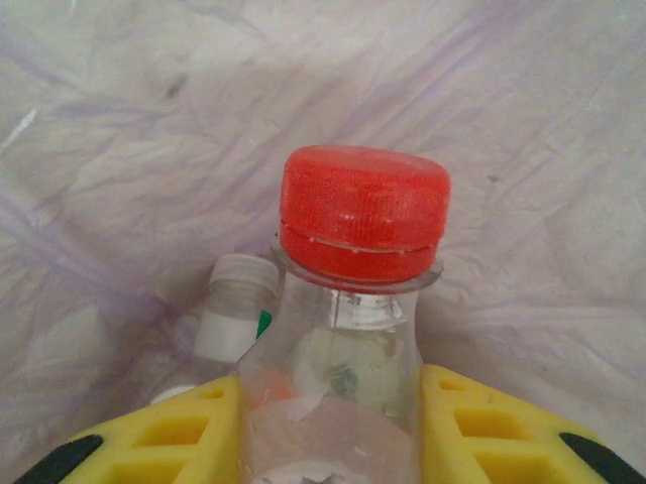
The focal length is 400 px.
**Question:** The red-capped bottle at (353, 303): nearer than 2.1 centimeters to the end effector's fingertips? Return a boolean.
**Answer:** False

